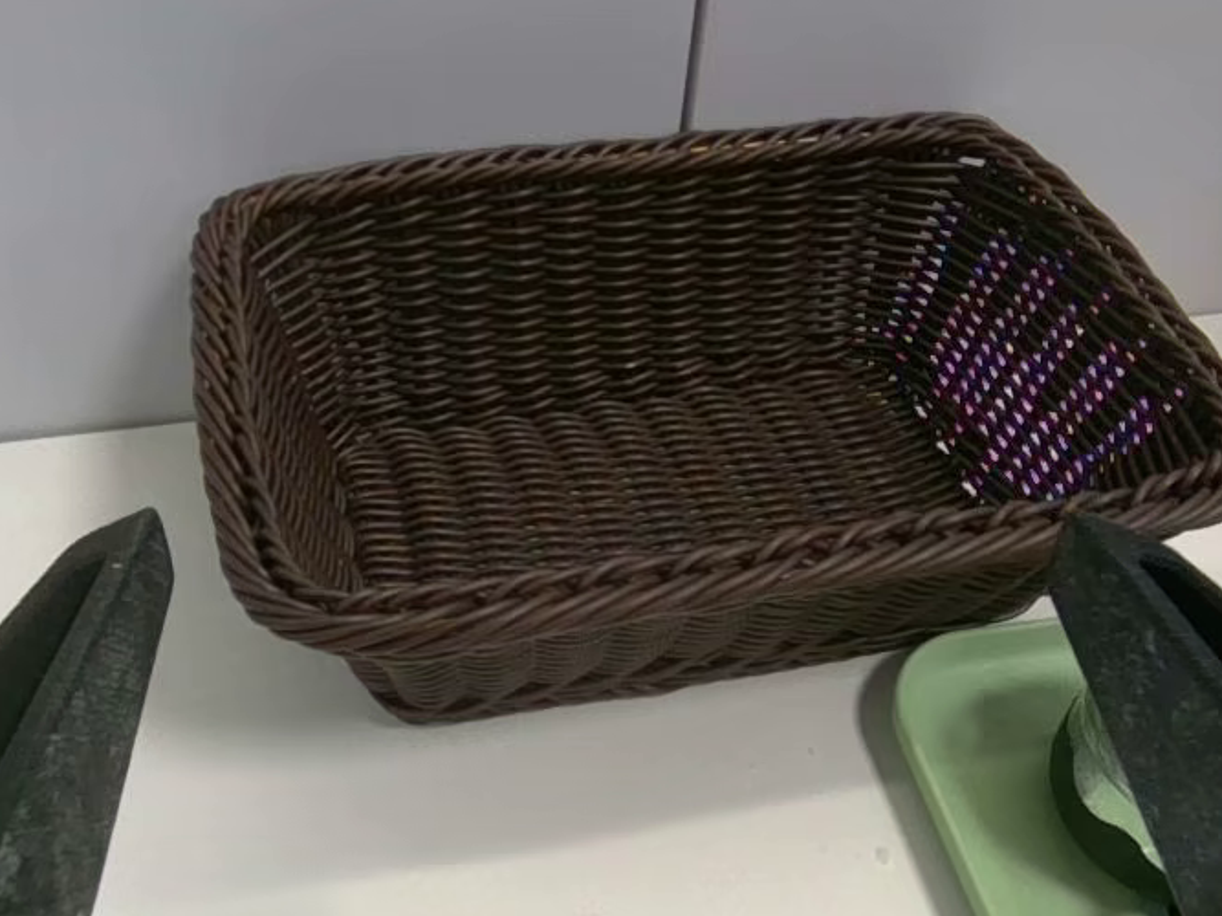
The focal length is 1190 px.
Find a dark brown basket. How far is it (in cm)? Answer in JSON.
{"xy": [697, 587], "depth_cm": 29.5}
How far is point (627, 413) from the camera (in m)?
0.466
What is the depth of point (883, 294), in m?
0.468
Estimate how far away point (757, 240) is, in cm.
44.1
